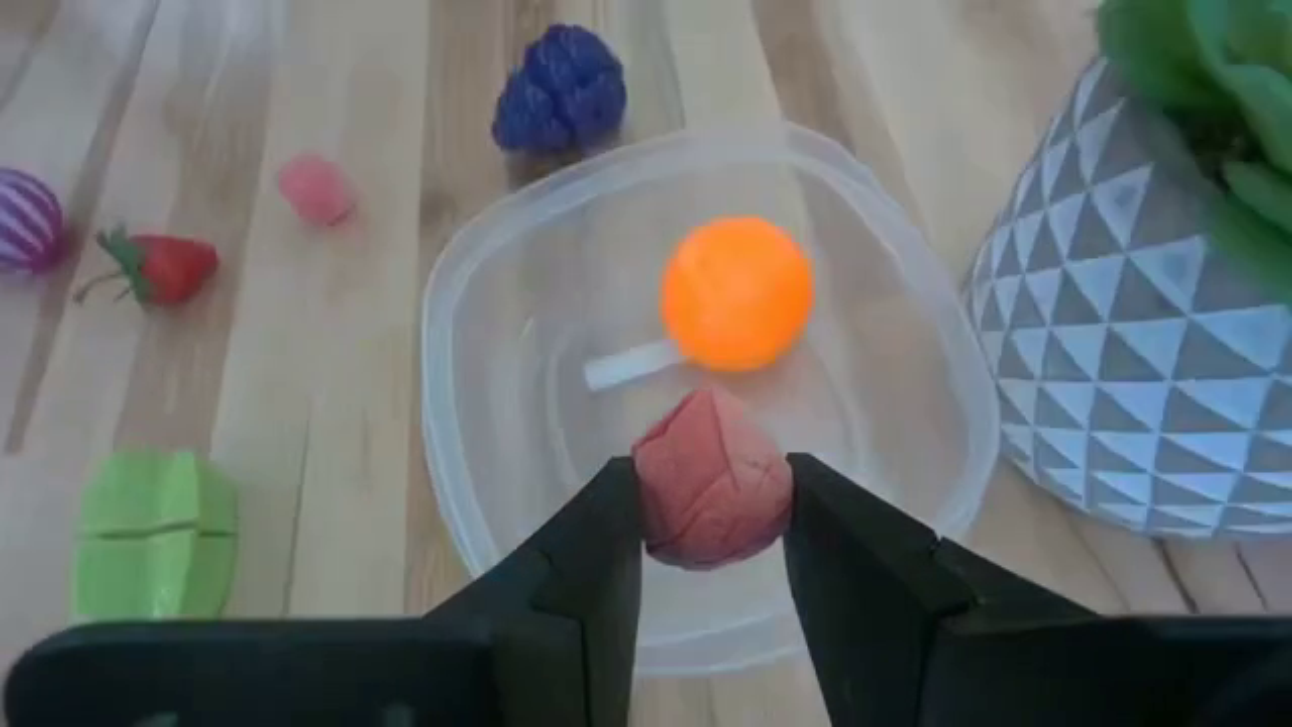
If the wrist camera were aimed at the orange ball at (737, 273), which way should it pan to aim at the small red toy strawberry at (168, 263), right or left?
left
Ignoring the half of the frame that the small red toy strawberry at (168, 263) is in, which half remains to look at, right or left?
right
